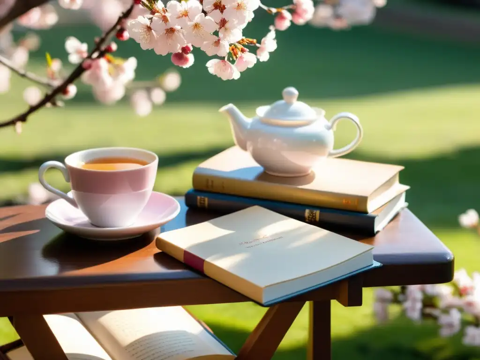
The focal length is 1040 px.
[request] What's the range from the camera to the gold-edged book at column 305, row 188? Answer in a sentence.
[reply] Relative to the camera, the gold-edged book at column 305, row 188 sits at a depth of 1155 mm.
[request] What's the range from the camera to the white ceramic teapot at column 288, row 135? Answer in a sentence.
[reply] Relative to the camera, the white ceramic teapot at column 288, row 135 sits at a depth of 1174 mm.
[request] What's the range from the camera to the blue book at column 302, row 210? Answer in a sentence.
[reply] Relative to the camera, the blue book at column 302, row 210 sits at a depth of 1154 mm.
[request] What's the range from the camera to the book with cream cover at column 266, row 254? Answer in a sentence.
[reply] Relative to the camera, the book with cream cover at column 266, row 254 sits at a depth of 1031 mm.
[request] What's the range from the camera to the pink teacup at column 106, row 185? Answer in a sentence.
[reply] Relative to the camera, the pink teacup at column 106, row 185 sits at a depth of 1067 mm.
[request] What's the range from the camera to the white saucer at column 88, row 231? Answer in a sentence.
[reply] Relative to the camera, the white saucer at column 88, row 231 sits at a depth of 1070 mm.
